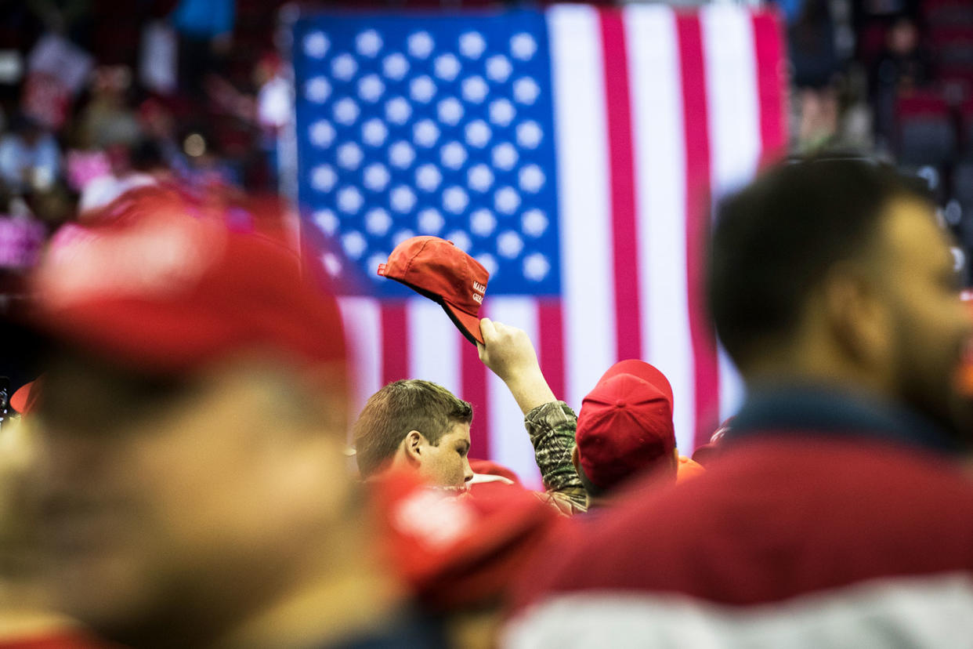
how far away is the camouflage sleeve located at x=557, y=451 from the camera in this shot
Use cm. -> Close to 317.8 centimetres.
